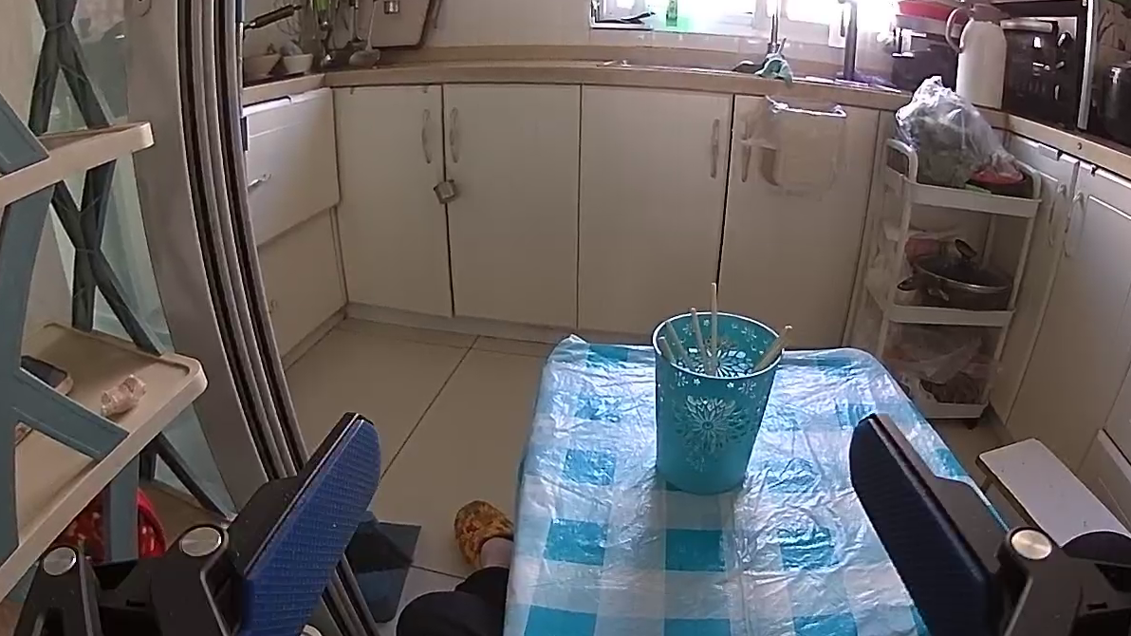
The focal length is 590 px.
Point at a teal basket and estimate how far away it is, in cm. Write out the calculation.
Pixel: (708, 415)
Endpoints: (656, 405), (767, 402)
Apparent span = √((767 − 656)² + (405 − 402)²) = 111 px
Physical span ≈ 10.8 cm
Distance = focal length × physical span ÷ apparent span = 590 × 10.8 ÷ 111 = 57.4 cm
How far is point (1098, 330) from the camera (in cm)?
83.9
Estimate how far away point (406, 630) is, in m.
0.40
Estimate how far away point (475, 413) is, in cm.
136.1
